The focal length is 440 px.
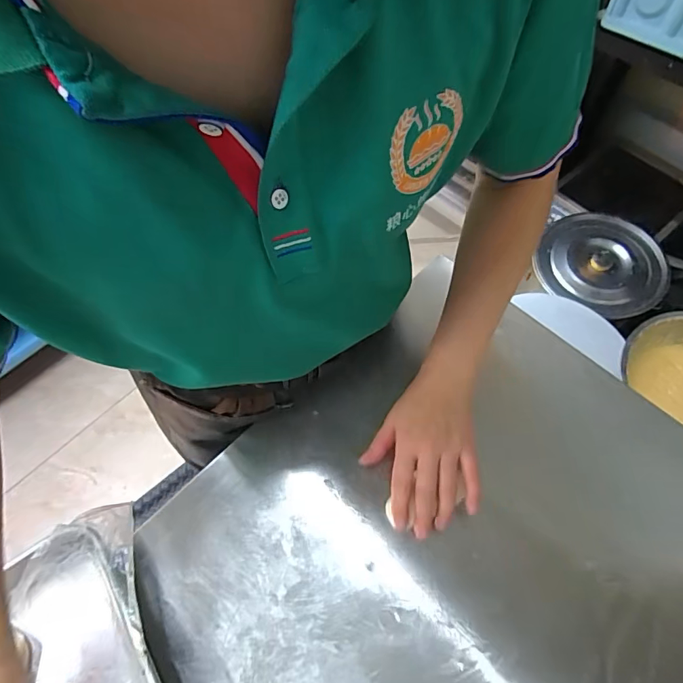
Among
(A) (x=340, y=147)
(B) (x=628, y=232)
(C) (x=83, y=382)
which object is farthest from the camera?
(C) (x=83, y=382)

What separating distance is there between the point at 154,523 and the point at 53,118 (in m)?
0.42

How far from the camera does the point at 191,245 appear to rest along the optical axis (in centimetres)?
20.8

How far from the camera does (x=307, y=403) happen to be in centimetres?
51.4

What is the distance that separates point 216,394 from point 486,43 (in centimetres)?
37.1

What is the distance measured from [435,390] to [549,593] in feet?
0.83

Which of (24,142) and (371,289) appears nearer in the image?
(24,142)

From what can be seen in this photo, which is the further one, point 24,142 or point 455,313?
point 455,313

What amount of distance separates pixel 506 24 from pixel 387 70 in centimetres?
7.4

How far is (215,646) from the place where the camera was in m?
0.41

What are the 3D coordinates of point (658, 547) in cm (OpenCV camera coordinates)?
(32.8, 21.3, 44.6)

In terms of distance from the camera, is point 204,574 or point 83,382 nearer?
point 204,574

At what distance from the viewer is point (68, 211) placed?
0.18 meters

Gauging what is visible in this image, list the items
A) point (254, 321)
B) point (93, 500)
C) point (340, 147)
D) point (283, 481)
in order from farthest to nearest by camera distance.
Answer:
point (93, 500), point (283, 481), point (254, 321), point (340, 147)

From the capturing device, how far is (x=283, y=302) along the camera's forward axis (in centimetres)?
27.4

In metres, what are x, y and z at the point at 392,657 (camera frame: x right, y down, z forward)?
(0.046, 0.286, 0.400)

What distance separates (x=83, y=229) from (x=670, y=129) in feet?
6.96

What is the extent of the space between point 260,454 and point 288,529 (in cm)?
8.5

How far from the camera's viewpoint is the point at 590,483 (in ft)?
1.65

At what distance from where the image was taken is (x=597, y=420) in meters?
0.51

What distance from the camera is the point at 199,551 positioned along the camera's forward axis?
44.5cm

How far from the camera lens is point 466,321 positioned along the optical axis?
420mm

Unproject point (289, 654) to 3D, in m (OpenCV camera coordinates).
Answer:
(-0.046, 0.283, 0.403)
